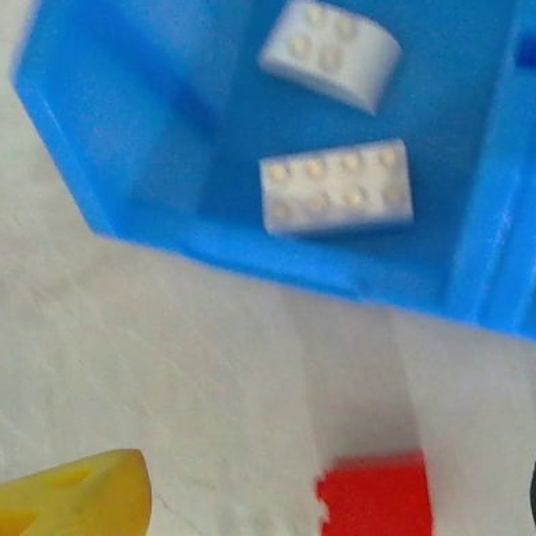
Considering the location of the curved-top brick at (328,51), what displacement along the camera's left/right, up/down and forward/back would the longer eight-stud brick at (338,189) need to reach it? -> 0.4 centimeters left / 6.3 centimeters up / 0.9 centimeters forward
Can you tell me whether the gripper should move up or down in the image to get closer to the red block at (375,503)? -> down
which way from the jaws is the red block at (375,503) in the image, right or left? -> right
